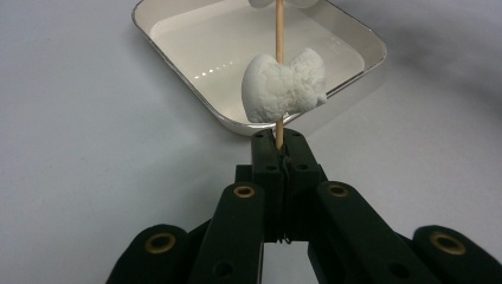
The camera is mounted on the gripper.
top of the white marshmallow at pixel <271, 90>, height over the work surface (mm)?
It reaches 59 mm.
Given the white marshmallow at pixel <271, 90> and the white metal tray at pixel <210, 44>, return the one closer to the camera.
Should be the white marshmallow.
